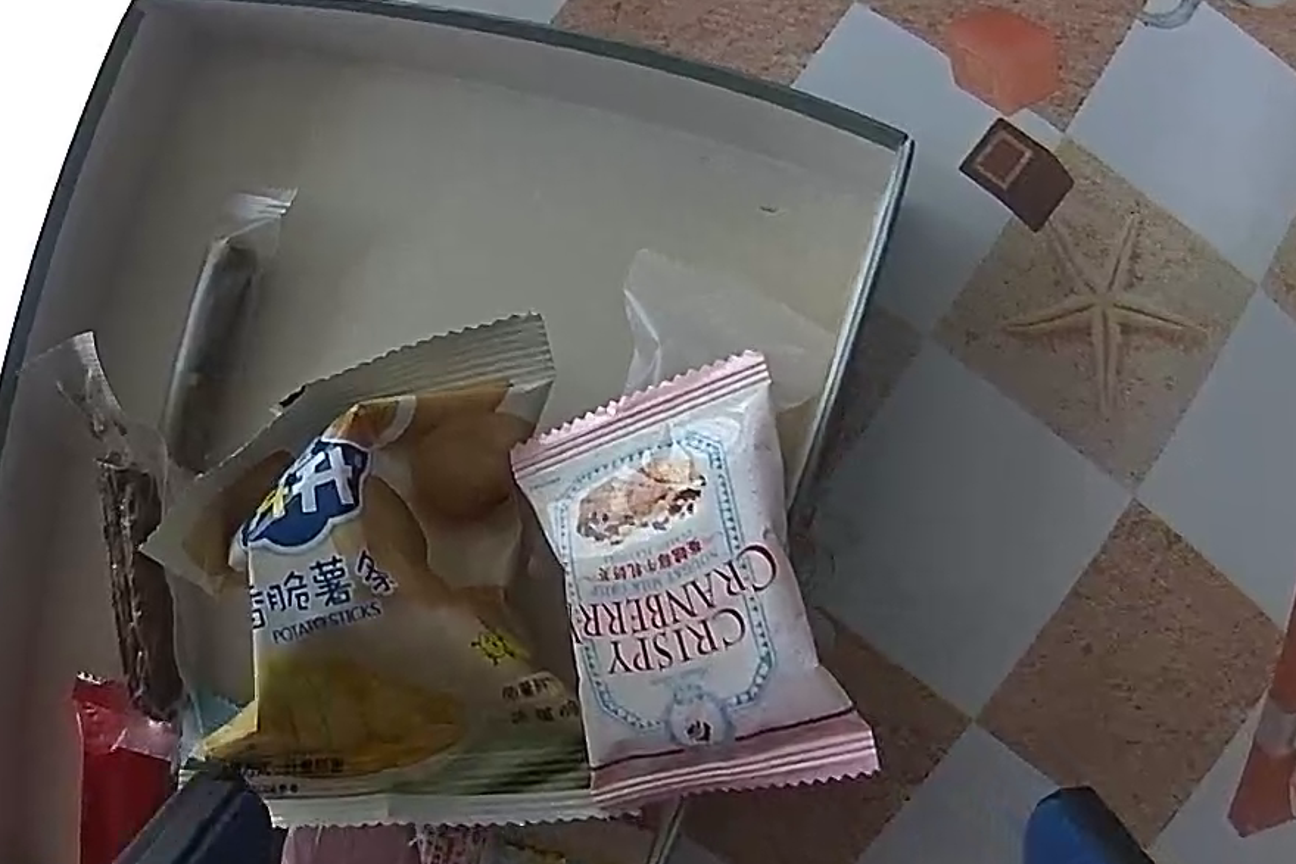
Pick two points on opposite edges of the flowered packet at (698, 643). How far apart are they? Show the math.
Real span ≈ 7.9 cm
Edges: (628, 396), (739, 788)
Apparent span = √((739 − 628)² + (788 − 396)²) = 407 px
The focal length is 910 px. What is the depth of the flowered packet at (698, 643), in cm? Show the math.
Distance from the camera = focal length × real span ÷ apparent span = 910 × 7.9 ÷ 407 = 17.7 cm
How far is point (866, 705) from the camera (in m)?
0.211
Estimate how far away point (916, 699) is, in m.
0.209
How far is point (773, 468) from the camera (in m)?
0.165
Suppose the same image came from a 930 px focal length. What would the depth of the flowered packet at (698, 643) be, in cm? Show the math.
Distance from the camera = focal length × real span ÷ apparent span = 930 × 7.9 ÷ 407 = 18.1 cm
